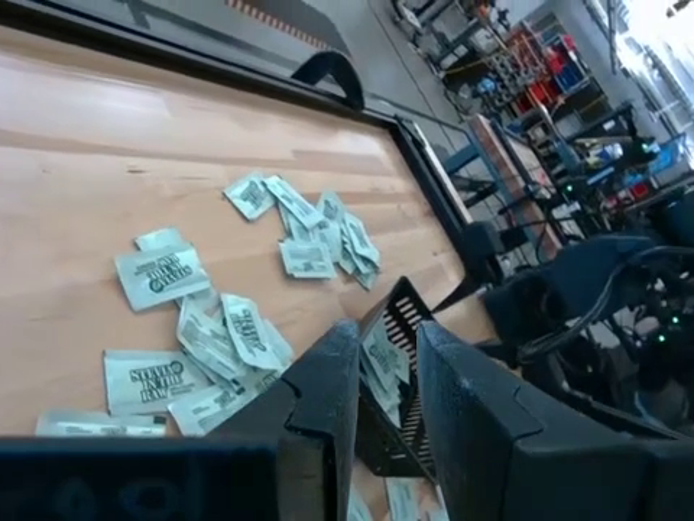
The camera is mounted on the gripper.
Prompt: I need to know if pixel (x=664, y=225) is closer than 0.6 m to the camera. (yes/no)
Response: Yes.

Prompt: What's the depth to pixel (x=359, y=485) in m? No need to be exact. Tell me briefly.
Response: 0.34 m or so.

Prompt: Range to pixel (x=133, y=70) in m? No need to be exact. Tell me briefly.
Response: 0.38 m from the camera.

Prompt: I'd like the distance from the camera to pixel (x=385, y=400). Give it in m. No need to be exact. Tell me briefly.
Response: Estimated at 0.41 m.

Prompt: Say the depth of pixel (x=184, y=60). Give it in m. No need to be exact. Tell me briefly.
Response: Somewhere near 0.42 m.

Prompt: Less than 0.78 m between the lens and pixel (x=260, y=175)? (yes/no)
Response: Yes.

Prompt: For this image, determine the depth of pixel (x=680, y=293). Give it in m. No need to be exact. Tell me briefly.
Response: Roughly 0.39 m.

